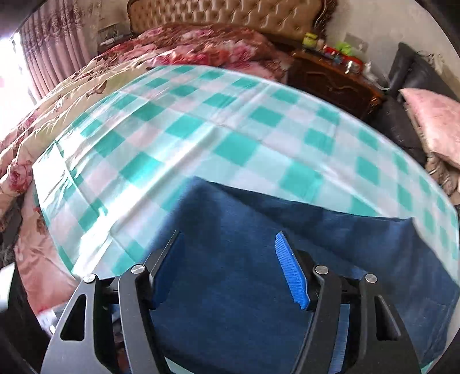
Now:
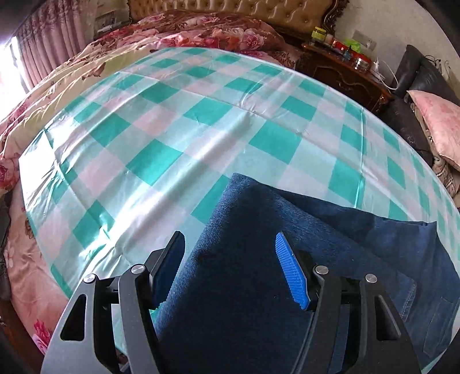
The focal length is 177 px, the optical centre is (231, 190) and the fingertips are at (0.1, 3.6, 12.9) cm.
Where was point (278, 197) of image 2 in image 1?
[226, 194]
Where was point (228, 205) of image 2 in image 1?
[183, 201]
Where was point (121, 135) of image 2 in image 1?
[117, 148]
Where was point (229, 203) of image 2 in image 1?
[184, 199]
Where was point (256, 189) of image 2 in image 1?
[205, 187]
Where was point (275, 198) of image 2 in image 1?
[224, 195]
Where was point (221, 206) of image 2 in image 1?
[178, 202]
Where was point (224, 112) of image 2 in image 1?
[196, 127]
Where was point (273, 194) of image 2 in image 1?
[222, 192]
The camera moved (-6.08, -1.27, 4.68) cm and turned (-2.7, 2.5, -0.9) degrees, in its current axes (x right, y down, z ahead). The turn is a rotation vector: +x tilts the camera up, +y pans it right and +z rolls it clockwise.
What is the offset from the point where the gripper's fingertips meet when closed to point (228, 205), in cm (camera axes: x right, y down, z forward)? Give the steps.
Same point in image 1: (183, 201)
Lens distortion: small
Without the rotation = (183, 201) rotated by (2.7, -2.5, 0.9) degrees = (175, 192)
Disparity in x = 175 - 228 = -53 px
Pixels from centre = 175 - 231 = -56 px
Depth = (focal length * move right - pixels from centre * move ahead) / disparity = (177 * (-6.08) - (-56) * 4.68) / (-53) = (-1076.16 - (-262.08)) / (-53) = -814.08 / (-53) = 15.4 cm
Right of the camera = (x - centre x) * depth / focal length = (228 - 231) * 15.4 / 177 = -0.3 cm
Down from the camera = (y - centre y) * depth / focal length = (205 - 190) * 15.4 / 177 = 1.3 cm
Offset = (right, down, depth) - fingertips = (-0.3, 1.3, 15.4) - (0.1, 3.6, 12.9) = (-0.4, -2.3, 2.5) cm
Between the fingers? no
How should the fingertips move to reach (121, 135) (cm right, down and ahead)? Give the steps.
Same point in image 1: (117, 148)
Lens distortion: too large to triangulate
Estimated depth: about 21.4 cm
Right of the camera: about -16.0 cm
Down from the camera: about -8.1 cm
Offset = (right, down, depth) - fingertips = (-16.0, -8.1, 21.4) - (0.1, 3.6, 12.9) = (-16.1, -11.7, 8.5) cm
Between the fingers? no
